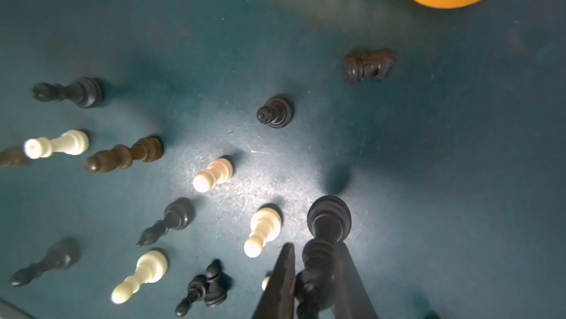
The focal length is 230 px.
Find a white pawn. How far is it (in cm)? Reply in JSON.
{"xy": [152, 262], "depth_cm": 17.2}
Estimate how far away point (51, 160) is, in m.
0.182
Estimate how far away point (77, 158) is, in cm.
18.0
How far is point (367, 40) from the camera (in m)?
0.150
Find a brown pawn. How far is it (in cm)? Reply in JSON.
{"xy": [107, 160], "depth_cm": 13.5}
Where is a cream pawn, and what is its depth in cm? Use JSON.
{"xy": [266, 220], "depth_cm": 15.8}
